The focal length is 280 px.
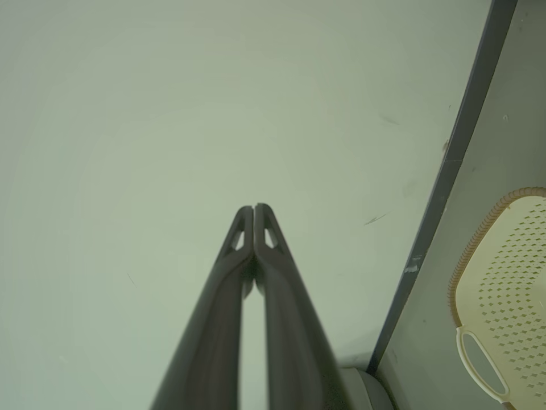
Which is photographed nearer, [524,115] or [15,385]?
[524,115]

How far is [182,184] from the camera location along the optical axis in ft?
1.832

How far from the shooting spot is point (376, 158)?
607mm

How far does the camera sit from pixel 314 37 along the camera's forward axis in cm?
45.1

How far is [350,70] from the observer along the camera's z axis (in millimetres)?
492

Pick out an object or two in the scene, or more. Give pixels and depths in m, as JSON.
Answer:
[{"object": "basket", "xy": [531, 296], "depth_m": 0.490}]

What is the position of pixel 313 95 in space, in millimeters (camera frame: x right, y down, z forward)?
(71, -191, 506)

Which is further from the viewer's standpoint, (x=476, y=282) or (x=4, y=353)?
(x=4, y=353)

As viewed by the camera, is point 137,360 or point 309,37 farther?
point 137,360

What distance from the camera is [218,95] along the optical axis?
474mm

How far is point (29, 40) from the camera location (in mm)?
364

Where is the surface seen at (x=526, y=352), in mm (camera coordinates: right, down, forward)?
(376, 220, 446)

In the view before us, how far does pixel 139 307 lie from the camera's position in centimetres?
74.3

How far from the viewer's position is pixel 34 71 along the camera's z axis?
0.388 meters

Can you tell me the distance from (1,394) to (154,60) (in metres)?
1.342

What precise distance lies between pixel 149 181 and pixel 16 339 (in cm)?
70.7

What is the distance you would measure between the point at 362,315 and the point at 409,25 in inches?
31.91

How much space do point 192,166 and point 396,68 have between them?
398 mm
